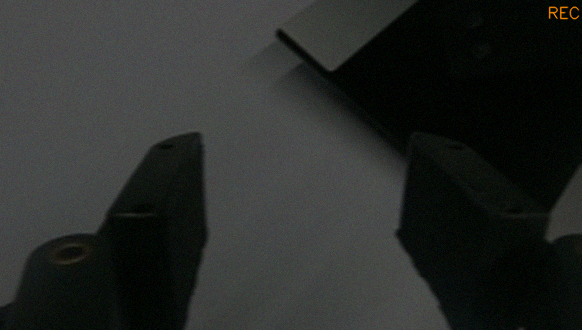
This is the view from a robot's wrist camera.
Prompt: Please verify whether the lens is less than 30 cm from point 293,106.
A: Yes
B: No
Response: A

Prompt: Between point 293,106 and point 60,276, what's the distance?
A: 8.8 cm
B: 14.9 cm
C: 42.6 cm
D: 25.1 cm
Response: B

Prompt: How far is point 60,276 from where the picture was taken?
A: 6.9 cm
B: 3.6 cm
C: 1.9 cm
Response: A

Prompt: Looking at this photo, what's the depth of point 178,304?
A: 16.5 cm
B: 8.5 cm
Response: B

